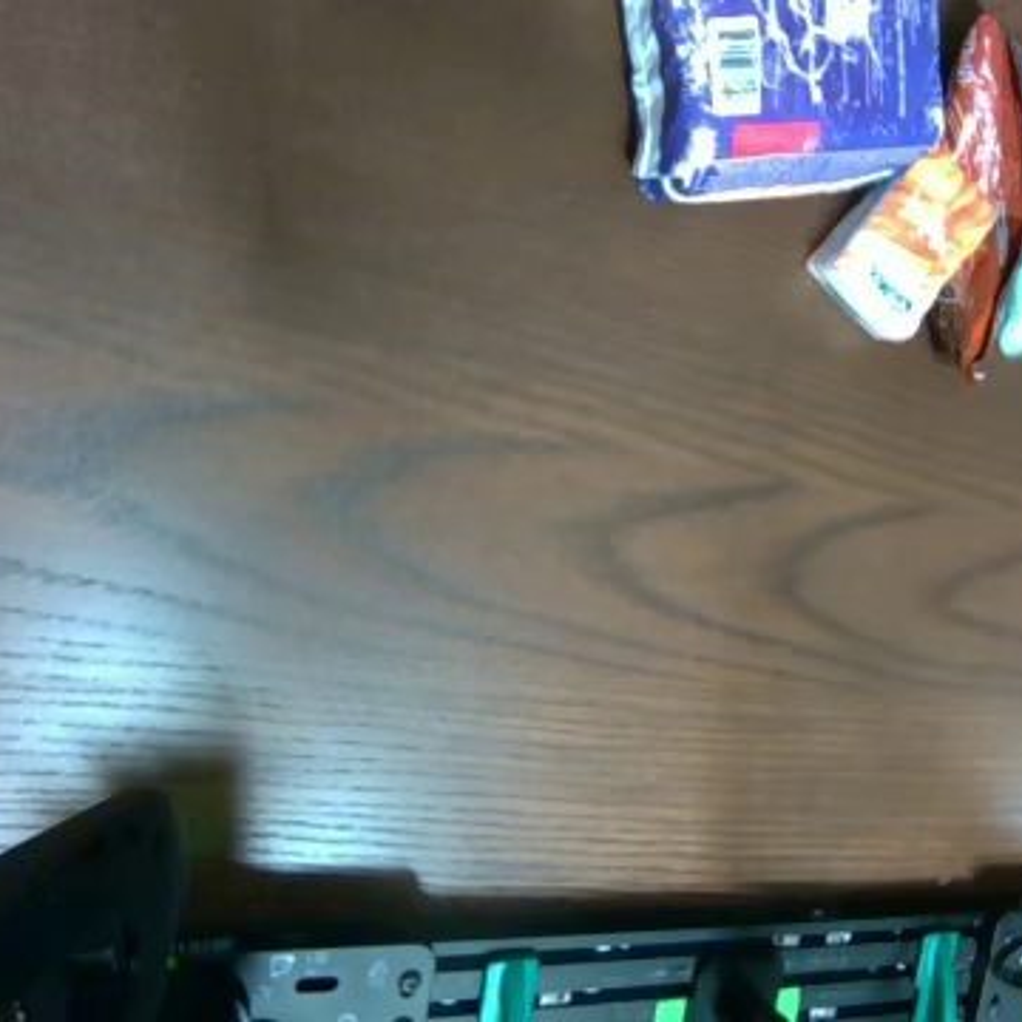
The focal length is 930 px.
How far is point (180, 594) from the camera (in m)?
0.334
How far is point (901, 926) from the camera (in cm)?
47.2
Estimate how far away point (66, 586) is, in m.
0.319
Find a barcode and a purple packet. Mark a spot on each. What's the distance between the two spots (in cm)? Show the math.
Barcode: pixel (728, 46), depth: about 33.7 cm
Purple packet: pixel (790, 95), depth: about 34.8 cm
Gap across the image: about 2.8 cm
Depth gap = 34.8 - 33.7 = 1.1 cm
Straight-line distance = sqrt(gap across the image^2 + depth gap^2) = sqrt(2.8^2 + 1.1^2) = 3.0 cm
